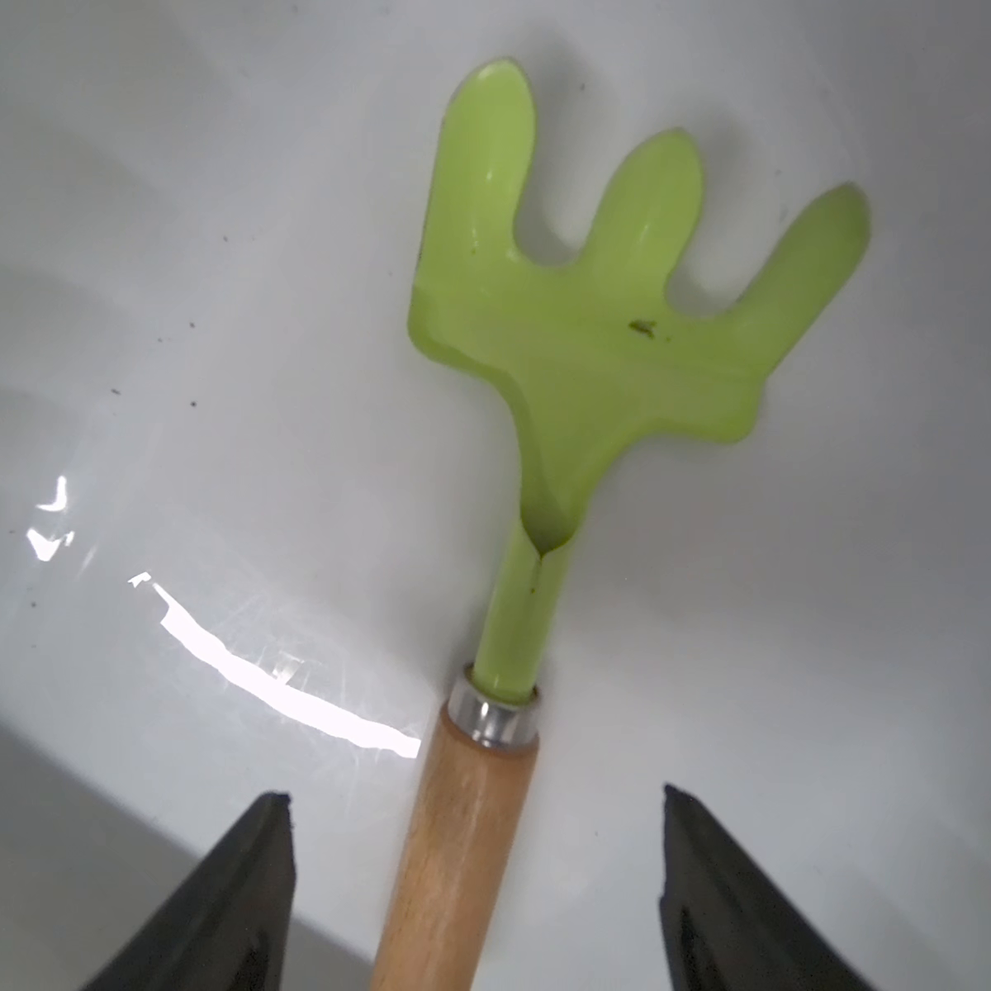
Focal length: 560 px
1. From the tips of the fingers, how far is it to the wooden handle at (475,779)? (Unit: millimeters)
22
